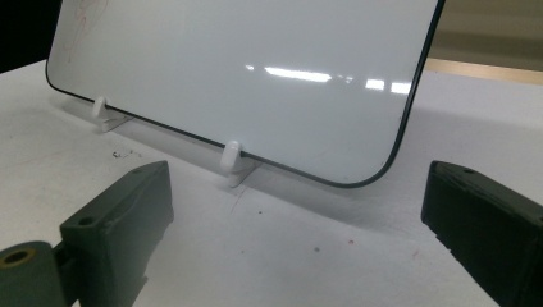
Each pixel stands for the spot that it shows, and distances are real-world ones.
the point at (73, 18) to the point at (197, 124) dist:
0.229 m
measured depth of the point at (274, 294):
0.149 m
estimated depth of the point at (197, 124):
0.220 m
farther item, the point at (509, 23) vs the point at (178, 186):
the point at (509, 23)
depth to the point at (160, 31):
0.245 m
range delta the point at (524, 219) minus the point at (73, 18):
-0.252 m
